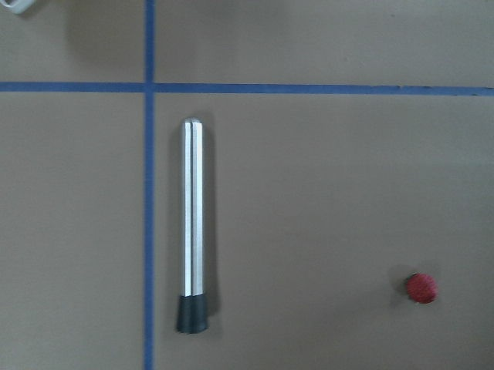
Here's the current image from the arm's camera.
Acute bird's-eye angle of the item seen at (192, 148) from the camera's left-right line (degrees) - 90 deg
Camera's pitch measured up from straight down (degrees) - 6 deg
